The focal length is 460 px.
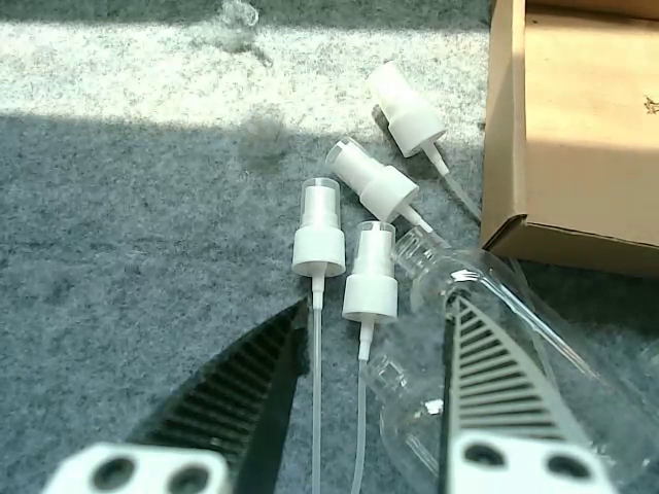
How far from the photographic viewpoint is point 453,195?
22.1cm

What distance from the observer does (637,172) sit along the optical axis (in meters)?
0.220

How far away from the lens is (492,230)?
7.55 inches

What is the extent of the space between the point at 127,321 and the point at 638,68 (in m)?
0.279

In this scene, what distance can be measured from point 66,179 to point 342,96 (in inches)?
5.63

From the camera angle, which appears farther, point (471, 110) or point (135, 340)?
point (471, 110)

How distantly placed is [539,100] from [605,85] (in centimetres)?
3.6

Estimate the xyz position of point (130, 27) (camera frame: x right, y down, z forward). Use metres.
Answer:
(-0.109, -0.120, 0.256)

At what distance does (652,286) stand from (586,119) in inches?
3.34

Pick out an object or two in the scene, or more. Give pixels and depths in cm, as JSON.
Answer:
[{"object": "box", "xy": [577, 124], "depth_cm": 22.8}]

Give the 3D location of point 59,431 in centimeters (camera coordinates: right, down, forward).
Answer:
(-11.1, 7.7, 19.2)

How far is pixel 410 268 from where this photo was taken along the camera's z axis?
20.5 centimetres

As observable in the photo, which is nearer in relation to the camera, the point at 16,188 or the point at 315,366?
the point at 315,366

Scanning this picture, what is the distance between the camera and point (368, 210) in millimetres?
220

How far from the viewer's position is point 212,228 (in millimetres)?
218

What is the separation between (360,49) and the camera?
0.814ft

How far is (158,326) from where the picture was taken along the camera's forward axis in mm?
204
